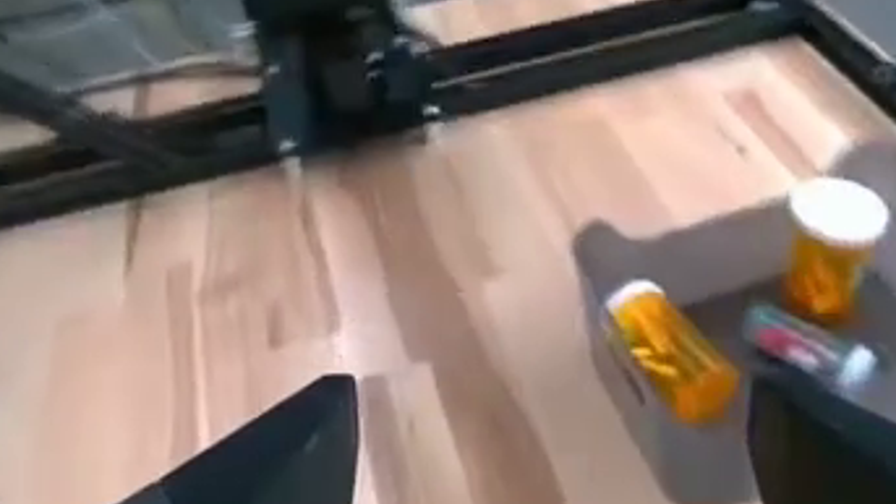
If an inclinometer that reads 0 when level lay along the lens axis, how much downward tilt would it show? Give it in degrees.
44

